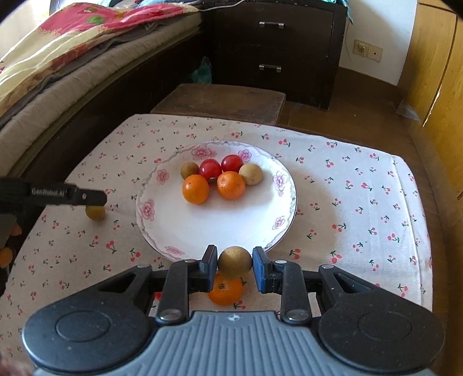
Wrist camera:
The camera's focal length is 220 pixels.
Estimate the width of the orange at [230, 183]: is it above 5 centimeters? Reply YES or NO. NO
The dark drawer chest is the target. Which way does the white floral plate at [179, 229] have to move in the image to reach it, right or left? Right
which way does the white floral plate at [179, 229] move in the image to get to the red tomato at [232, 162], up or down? Up
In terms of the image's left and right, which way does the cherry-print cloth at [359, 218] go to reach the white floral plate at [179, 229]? Left
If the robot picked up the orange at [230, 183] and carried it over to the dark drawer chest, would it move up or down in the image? Up
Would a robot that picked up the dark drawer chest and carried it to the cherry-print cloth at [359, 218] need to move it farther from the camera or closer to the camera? Closer
